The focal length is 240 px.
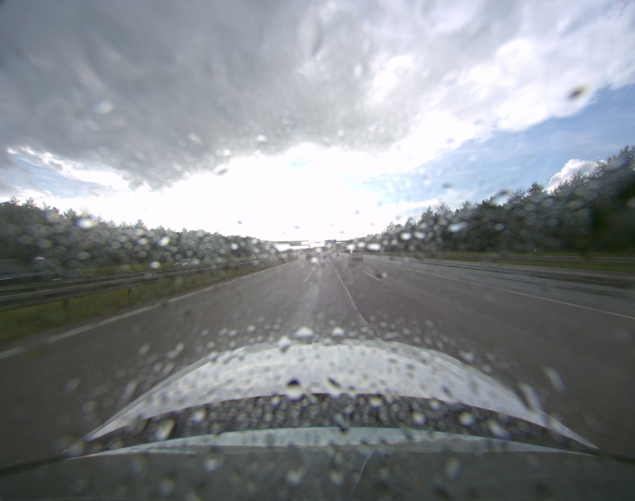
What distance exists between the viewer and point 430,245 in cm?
6035

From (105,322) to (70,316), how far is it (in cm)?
100

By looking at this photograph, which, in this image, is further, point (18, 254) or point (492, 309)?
point (18, 254)

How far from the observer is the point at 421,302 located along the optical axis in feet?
22.4

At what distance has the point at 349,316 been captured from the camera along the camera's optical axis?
5.50m

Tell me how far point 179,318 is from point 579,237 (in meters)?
38.0

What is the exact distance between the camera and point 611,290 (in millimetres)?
8125

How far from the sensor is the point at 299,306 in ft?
22.2

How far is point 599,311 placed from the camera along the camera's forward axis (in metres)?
5.58

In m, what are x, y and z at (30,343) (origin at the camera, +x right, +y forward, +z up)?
(-5.34, 4.36, -1.70)

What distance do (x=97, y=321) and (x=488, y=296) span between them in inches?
427

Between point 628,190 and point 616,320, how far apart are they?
23491 mm

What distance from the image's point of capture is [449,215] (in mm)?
51221

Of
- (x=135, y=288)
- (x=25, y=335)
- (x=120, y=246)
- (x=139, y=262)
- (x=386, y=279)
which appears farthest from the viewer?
(x=139, y=262)

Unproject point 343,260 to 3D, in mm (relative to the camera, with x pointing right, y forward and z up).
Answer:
(3099, 34149, -1692)

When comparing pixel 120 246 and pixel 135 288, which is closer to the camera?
pixel 135 288

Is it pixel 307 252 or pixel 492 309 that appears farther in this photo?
pixel 307 252

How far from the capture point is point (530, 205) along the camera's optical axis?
30259 millimetres

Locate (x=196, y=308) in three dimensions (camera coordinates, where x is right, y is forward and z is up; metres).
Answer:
(-3.55, 6.70, -1.66)

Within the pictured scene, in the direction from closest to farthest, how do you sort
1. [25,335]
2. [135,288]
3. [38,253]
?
[25,335] → [135,288] → [38,253]

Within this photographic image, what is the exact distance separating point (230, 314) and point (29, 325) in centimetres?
382

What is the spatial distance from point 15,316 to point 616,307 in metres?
14.5

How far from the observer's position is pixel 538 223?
30.3 meters
